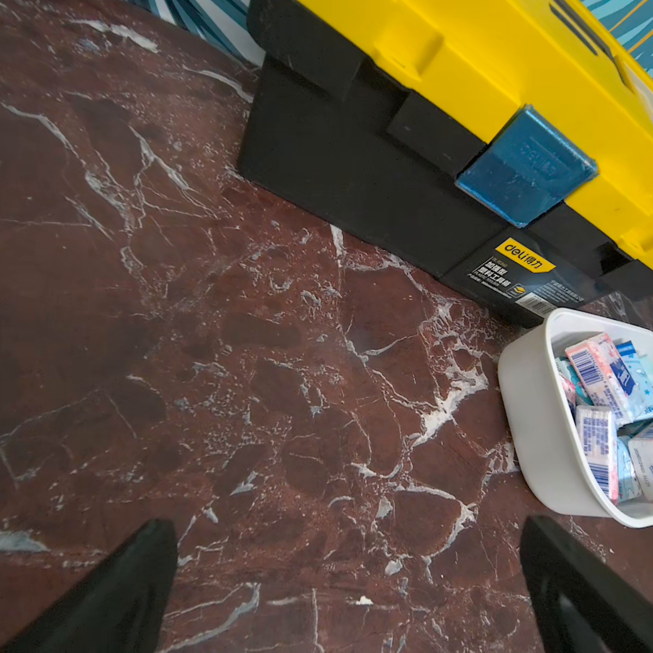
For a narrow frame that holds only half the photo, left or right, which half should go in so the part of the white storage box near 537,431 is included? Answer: right
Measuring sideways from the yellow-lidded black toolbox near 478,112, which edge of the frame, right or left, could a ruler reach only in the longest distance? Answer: left
